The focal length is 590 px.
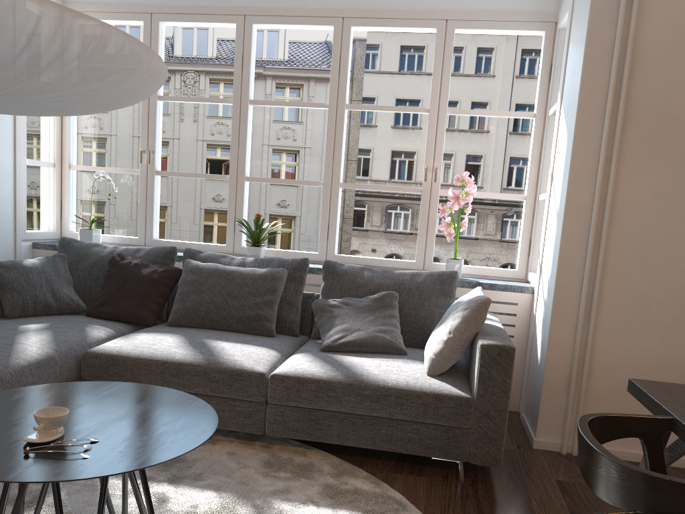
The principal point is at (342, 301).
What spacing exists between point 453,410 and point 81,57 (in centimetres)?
196

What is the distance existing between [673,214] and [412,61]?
190ft

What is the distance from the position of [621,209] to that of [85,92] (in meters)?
2.47

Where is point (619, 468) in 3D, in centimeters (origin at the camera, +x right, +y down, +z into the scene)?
(60, 36, 128)

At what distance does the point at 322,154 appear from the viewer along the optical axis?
5868cm

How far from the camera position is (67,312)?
3.56m

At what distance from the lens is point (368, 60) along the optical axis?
57262 mm

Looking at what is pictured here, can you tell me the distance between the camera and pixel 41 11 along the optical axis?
151cm

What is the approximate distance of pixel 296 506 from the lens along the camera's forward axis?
2.32m

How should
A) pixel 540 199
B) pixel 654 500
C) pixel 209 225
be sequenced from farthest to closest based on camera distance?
pixel 209 225 > pixel 540 199 > pixel 654 500

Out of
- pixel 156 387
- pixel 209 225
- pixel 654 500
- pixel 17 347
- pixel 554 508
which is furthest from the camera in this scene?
pixel 209 225

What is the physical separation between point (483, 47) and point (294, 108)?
18.8 meters

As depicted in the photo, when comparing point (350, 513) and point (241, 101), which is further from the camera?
point (241, 101)

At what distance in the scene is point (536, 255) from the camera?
13113 mm

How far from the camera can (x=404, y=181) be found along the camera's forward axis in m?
57.8

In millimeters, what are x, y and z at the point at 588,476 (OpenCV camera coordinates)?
(589, 418, 1417)

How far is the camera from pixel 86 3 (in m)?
4.24

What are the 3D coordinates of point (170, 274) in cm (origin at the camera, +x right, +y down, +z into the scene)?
(-105, -16, 362)

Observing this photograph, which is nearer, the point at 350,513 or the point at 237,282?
the point at 350,513

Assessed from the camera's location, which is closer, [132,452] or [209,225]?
[132,452]

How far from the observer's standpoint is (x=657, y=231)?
2.94 meters

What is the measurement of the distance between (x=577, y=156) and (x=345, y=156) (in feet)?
186

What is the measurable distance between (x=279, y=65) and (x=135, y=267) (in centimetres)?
5955
